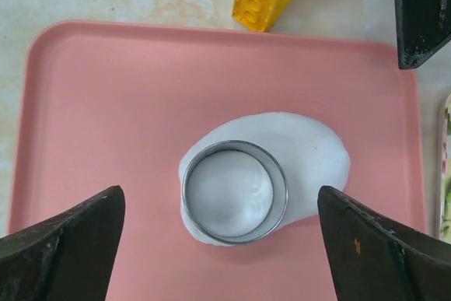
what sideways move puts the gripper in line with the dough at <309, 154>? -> 6.0 cm right.
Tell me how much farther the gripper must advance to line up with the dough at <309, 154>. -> 7.0 cm.
